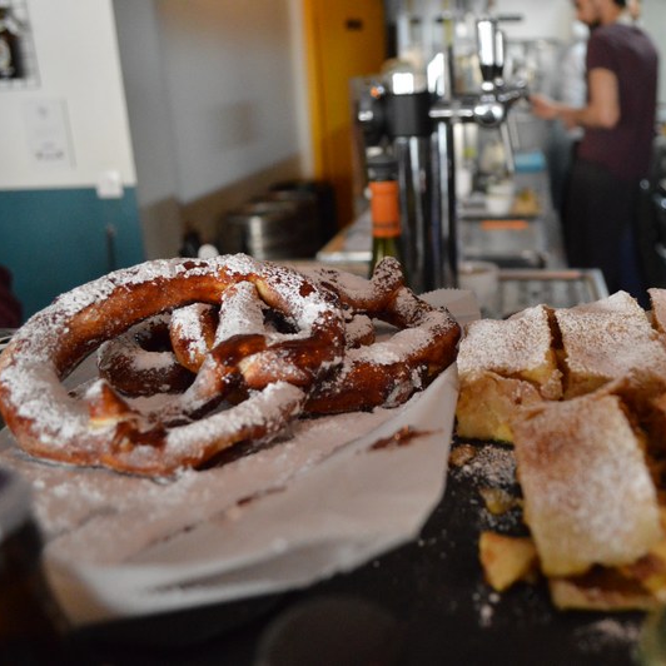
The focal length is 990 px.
[request] Find out if the dark trousers at <604, 227> is farther than 23 feet from the camera
[reply] No
[request] What is the depth value of the bottle with orange label at <384, 210> in feet? Just the number.
[reply] 5.7
[request] Distance from camera: which is greater, the chrome beer tower at <433, 148> or point <607, 548>?
[reply] chrome beer tower at <433, 148>
[request] How far is the maroon t-shirt at <631, 100> from where the picture was taken in feet? Just the number.
[reply] 11.3
[request] How far off is the chrome beer tower at <433, 148> from the bottle with orange label at <384, 210> in feet? Just the number.
[reply] 0.6
